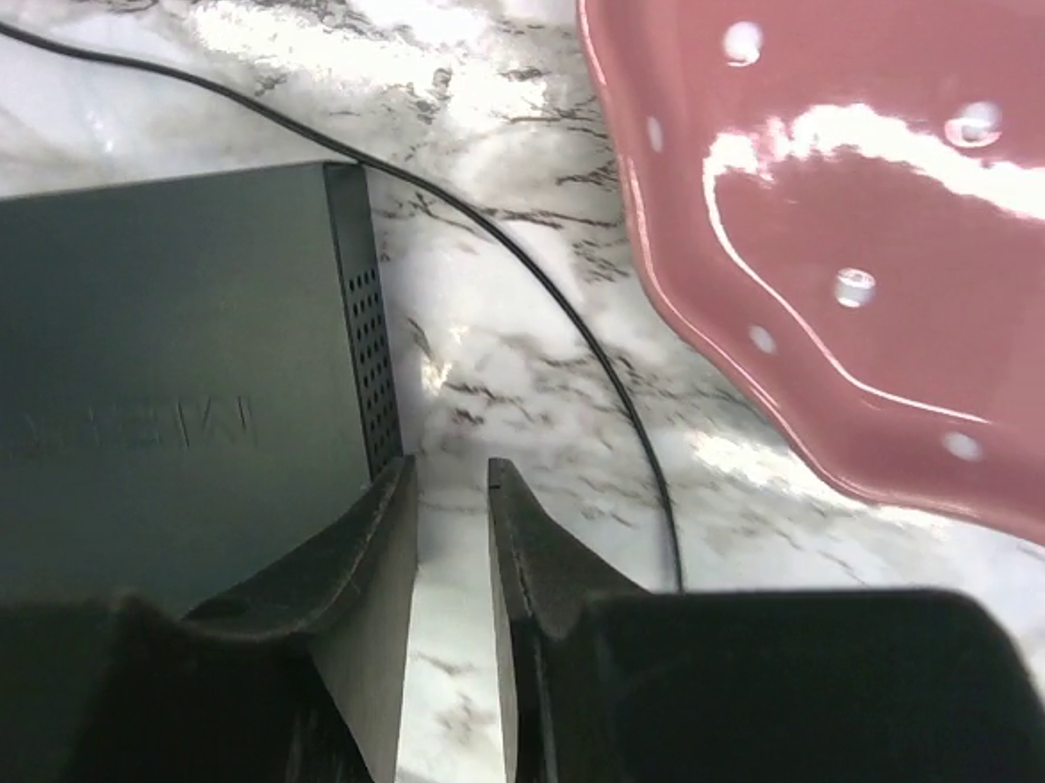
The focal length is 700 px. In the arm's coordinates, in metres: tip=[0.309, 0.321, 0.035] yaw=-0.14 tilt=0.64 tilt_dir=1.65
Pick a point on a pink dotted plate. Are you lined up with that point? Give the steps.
Pink dotted plate: pixel (824, 118)
Going straight down, the gripper lands at: (466, 449)
Offset right in the picture ≈ 0.071 m
Offset up in the picture ≈ 0.071 m
Picture right, in the arm's axes = (cos(yaw), sin(yaw)) = (cos(-0.14), sin(-0.14)) = (0.990, -0.140)
Picture up, in the arm's axes = (-sin(yaw), cos(yaw)) = (0.140, 0.990)
Move = offset right * picture right + offset up * picture up = 0.071 * (0.990, -0.140) + 0.071 * (0.140, 0.990) = (0.080, 0.060) m
New position = tip + move = (0.309, 0.321) + (0.080, 0.060) = (0.389, 0.381) m
Length of the move = sqrt(0.080^2 + 0.060^2) = 0.100 m
Lined up (within 0.02 m)? 0.100 >= 0.02, so no
